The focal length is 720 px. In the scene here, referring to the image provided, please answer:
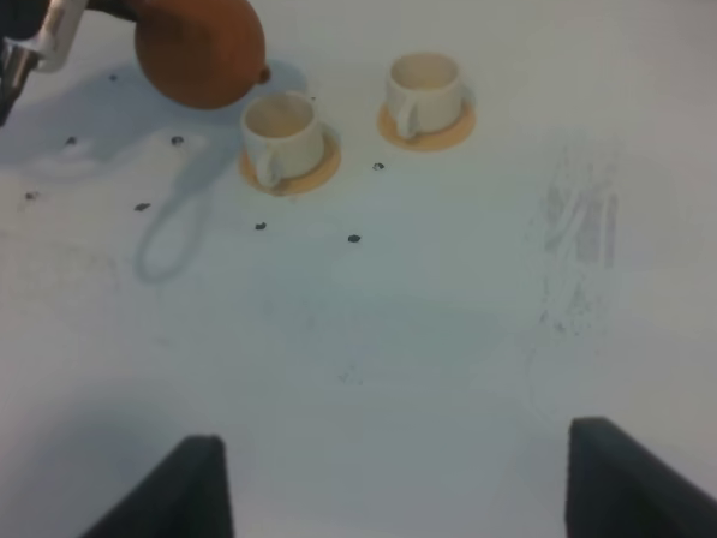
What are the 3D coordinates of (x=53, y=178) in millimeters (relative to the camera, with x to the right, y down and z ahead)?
(-229, -68, 548)

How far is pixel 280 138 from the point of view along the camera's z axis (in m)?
0.489

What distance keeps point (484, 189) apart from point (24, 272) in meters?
0.316

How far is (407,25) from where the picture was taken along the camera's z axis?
65.7 cm

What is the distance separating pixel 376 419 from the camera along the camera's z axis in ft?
1.283

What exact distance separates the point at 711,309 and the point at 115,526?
1.338 ft

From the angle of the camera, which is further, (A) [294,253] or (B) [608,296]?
(A) [294,253]

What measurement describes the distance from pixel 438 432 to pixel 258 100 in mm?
270

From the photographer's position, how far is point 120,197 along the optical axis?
1.734 feet

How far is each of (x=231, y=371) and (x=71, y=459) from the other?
95 mm

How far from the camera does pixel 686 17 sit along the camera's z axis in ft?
2.061

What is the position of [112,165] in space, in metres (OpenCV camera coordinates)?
(-0.187, -0.079, 0.553)

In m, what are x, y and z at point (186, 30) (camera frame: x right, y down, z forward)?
(-0.113, -0.157, 0.481)

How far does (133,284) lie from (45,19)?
0.563ft

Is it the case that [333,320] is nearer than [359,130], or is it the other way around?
[333,320]

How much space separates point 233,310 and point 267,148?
0.116 m

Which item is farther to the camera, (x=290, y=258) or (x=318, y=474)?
(x=290, y=258)

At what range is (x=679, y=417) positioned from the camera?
0.378 meters

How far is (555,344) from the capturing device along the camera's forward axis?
1.359ft

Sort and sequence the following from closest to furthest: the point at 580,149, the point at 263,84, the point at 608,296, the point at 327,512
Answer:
the point at 327,512
the point at 608,296
the point at 580,149
the point at 263,84

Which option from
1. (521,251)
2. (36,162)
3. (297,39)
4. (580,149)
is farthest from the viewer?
(297,39)

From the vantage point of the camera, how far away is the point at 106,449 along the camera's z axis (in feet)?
1.293

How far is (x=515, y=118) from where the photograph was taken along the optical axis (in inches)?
21.88
